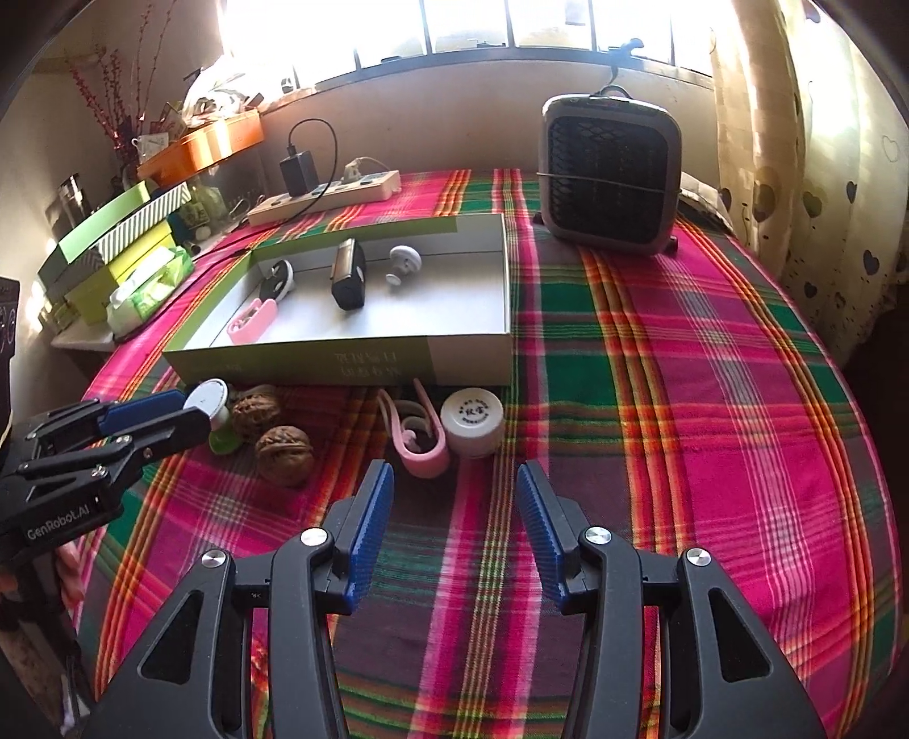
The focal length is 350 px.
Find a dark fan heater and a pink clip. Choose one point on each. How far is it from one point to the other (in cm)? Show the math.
Dark fan heater: pixel (611, 155), depth: about 19.9 cm
Pink clip: pixel (427, 465), depth: about 13.8 cm
Difference across the image: about 23.7 cm
Depth difference = 19.9 - 13.8 = 6.1 cm
Total distance = sqrt(difference across the image^2 + depth difference^2) = sqrt(23.7^2 + 6.1^2) = 24.5 cm
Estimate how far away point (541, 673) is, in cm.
8.8
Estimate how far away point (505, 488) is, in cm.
14.2
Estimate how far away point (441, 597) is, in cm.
11.3
